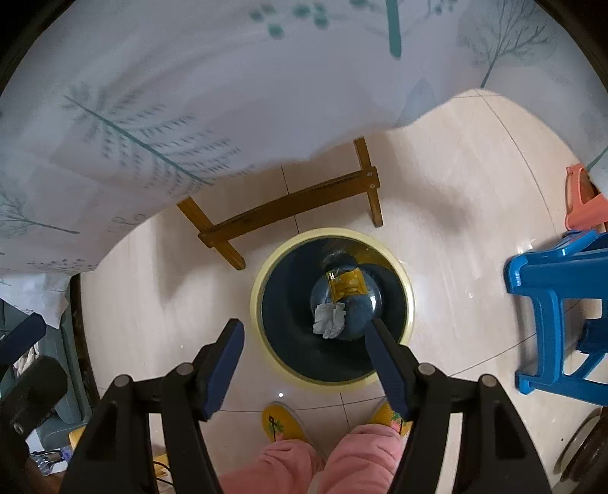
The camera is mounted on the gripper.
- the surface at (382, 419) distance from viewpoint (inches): 17.0
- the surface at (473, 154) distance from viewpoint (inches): 19.4
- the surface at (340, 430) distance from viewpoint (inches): 20.0
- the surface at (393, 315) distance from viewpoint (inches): 15.2
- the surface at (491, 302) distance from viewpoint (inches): 17.5
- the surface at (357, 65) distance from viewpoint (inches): 2.5
